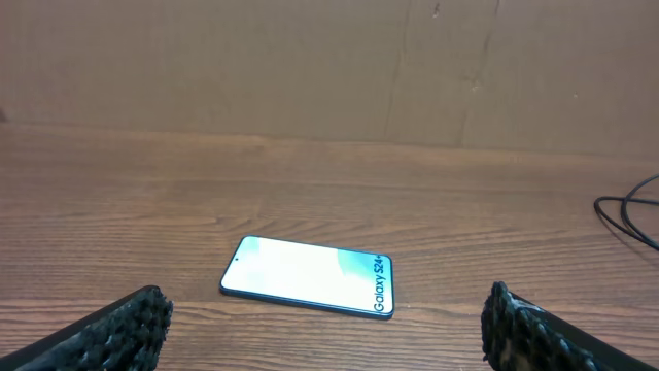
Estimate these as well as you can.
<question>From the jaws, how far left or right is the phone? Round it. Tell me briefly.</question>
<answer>My estimate is 4 cm left.</answer>
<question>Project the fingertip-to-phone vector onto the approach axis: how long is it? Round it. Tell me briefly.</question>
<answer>About 18 cm.</answer>
